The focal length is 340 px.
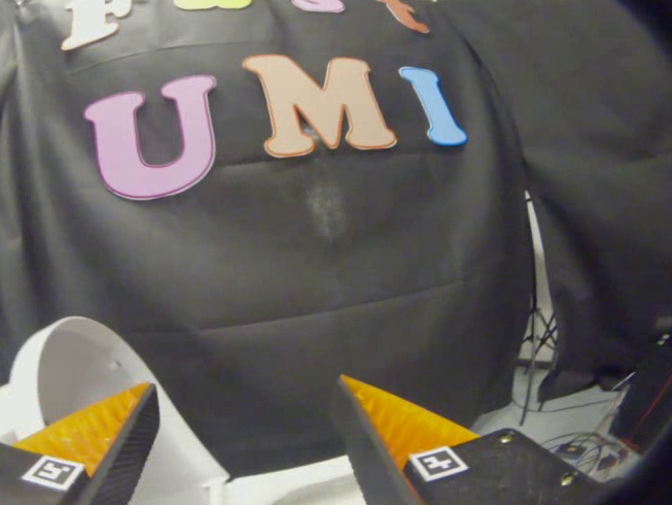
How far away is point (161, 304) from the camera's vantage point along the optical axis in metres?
0.610

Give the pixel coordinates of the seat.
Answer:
(257,502)

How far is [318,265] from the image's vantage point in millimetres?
737

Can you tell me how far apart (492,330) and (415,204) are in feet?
1.632

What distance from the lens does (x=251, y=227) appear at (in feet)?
2.264

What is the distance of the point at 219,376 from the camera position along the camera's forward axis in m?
0.647

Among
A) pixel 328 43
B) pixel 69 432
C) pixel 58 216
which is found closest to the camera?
pixel 69 432

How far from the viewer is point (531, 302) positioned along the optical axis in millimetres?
1062

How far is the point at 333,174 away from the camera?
0.770m

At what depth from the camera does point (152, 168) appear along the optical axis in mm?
618

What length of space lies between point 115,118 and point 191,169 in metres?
0.244

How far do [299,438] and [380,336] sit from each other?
1.126ft

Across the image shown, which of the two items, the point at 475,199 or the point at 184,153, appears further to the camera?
the point at 475,199

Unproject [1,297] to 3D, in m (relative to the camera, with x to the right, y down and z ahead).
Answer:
(-0.666, 0.107, 0.427)

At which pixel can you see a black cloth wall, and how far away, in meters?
(247, 265), 0.681 meters

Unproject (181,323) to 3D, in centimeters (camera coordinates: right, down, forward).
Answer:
(-31.0, 16.9, 62.4)

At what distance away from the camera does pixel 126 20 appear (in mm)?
585

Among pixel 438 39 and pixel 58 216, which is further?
pixel 438 39

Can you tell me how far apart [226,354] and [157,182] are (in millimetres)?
445
